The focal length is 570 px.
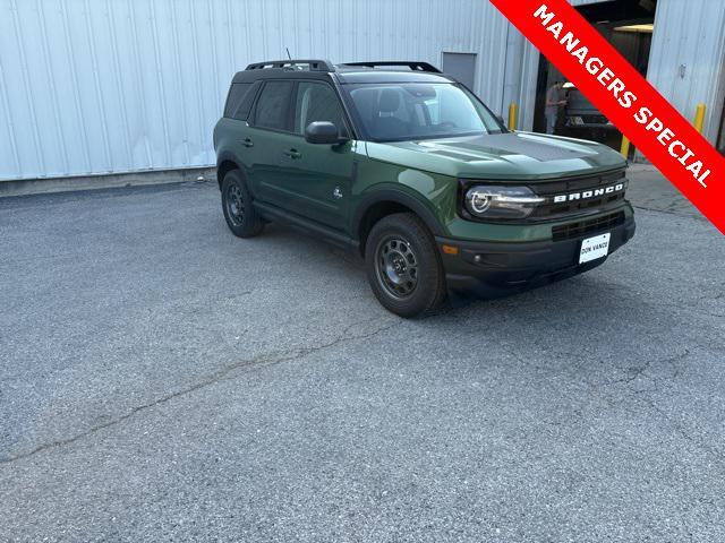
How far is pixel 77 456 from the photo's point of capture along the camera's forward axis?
2.75 m

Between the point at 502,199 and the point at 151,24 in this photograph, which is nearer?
the point at 502,199

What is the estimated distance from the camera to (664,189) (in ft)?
29.7

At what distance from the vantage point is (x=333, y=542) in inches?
86.9

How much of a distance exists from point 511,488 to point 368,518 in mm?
655

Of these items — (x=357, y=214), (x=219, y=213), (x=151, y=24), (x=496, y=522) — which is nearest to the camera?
(x=496, y=522)

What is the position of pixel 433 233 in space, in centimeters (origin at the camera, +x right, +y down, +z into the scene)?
(48, -26, 384)

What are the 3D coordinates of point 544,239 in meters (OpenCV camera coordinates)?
(1.16, -0.21, 3.61)

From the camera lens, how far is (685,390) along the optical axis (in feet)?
10.6

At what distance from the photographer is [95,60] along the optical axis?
9.30m

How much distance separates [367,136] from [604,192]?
180cm

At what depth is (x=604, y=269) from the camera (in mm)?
5301

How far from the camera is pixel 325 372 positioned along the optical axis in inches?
139

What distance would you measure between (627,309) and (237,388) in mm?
3000

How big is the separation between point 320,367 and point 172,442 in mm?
1050

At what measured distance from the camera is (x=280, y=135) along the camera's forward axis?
544cm

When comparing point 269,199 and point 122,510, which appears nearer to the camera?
point 122,510

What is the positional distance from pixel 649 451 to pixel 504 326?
154 cm

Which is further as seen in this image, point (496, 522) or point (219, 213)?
point (219, 213)

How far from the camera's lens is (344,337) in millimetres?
4031

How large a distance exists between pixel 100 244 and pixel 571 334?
5.26 m

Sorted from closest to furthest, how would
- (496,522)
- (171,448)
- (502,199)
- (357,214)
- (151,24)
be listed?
1. (496,522)
2. (171,448)
3. (502,199)
4. (357,214)
5. (151,24)

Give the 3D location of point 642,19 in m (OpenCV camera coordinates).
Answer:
(8.09, -7.27, 16.33)
